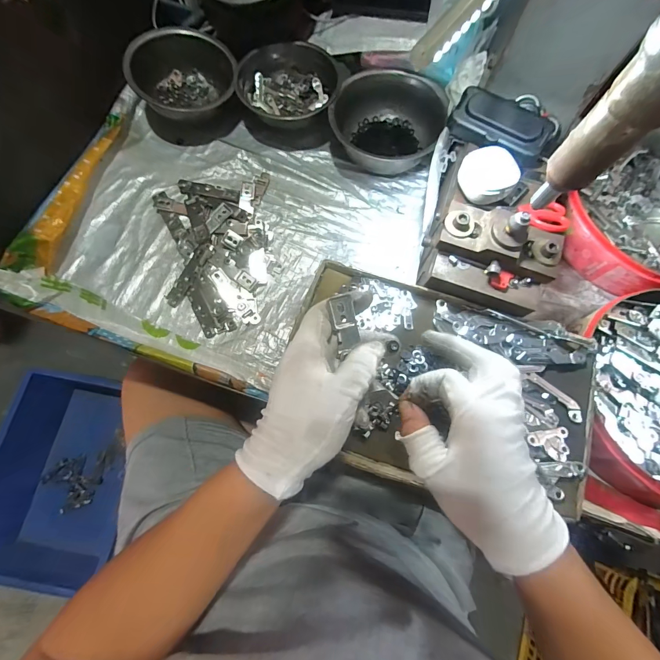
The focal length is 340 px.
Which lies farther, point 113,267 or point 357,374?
point 113,267

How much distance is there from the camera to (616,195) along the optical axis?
0.499 m

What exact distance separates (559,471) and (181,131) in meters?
0.638

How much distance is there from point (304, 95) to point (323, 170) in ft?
0.378

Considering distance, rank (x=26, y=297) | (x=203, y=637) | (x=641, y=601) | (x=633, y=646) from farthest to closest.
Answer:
(x=641, y=601) > (x=26, y=297) > (x=203, y=637) > (x=633, y=646)

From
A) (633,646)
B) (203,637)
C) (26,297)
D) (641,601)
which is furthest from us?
(641,601)

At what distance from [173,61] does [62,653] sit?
704mm

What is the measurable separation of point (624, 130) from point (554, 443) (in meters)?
0.270

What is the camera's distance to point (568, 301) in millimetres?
464

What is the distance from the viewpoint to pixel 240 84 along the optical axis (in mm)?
487

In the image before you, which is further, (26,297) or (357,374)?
(26,297)

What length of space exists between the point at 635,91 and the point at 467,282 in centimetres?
18.4

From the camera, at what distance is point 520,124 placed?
0.366 meters

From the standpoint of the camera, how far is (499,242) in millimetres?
329

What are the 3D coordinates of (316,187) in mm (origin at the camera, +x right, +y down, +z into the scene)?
(-19, -204, 491)

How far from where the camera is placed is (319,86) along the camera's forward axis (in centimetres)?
51.0

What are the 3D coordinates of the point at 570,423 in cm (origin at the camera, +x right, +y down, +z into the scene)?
(24.0, 9.4, 34.2)

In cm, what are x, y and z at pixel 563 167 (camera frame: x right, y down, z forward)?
(16.3, -11.3, 23.8)

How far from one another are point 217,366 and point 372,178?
13.69 inches

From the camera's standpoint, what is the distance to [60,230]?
0.436 meters

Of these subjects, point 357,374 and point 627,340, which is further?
point 627,340

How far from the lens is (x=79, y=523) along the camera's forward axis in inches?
36.90

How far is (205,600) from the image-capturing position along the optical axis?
25.9 centimetres
